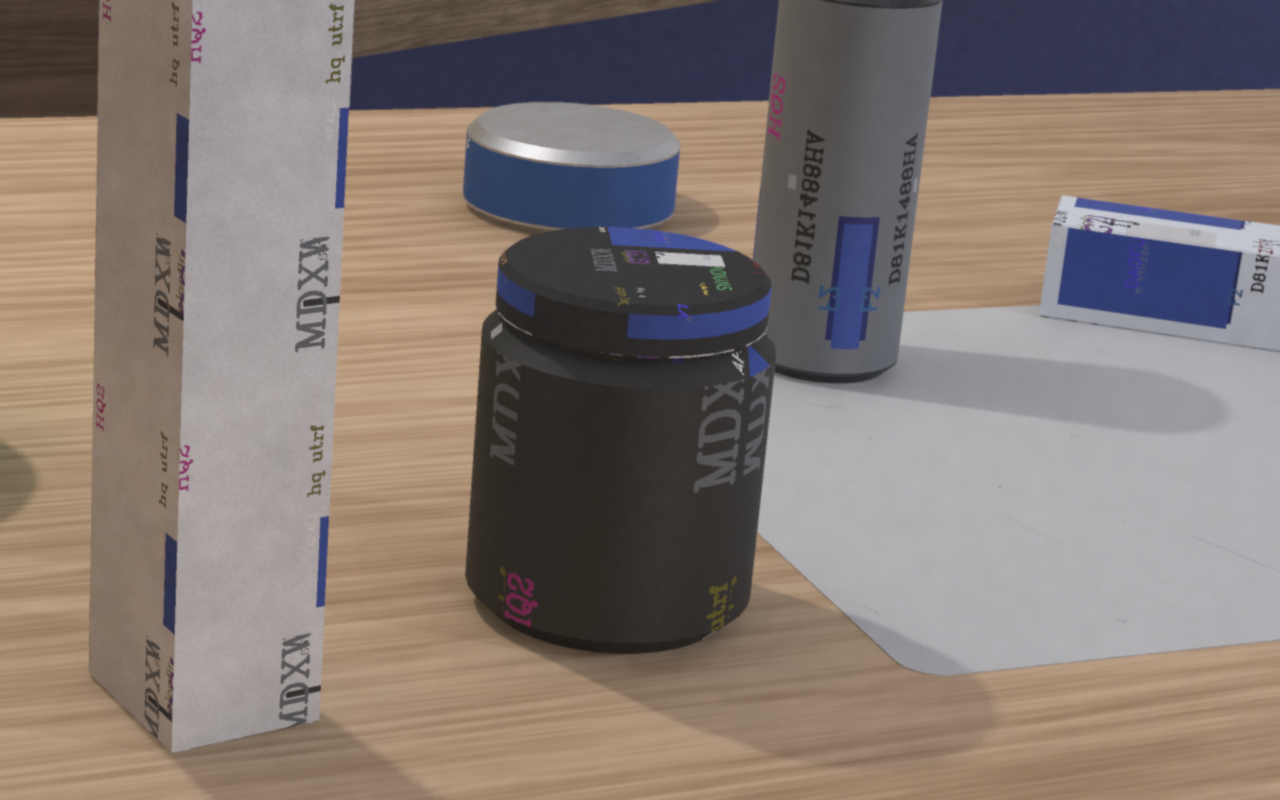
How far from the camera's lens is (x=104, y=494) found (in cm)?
63.0

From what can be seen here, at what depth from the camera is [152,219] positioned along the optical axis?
58.9 centimetres

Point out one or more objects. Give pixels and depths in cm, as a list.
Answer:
- can (570, 167): 102.5 cm

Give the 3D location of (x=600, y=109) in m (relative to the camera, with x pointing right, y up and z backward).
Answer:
(-0.016, 0.119, -1.093)

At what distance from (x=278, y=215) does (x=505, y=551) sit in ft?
0.44

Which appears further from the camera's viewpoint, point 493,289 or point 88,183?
point 88,183

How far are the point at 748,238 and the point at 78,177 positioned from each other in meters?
0.27

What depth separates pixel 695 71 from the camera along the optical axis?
178.22 inches

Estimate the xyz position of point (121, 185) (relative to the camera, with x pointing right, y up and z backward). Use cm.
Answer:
(-11.6, 4.8, -60.0)

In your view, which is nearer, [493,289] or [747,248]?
[493,289]

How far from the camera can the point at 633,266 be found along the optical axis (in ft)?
2.25

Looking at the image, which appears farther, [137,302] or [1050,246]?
[1050,246]

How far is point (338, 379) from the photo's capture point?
2.843 feet

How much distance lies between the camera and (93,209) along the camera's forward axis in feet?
3.35

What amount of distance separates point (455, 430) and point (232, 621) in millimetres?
223

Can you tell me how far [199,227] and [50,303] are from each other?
35.3 cm

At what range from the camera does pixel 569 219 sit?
1.03 meters

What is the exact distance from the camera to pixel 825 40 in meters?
0.86
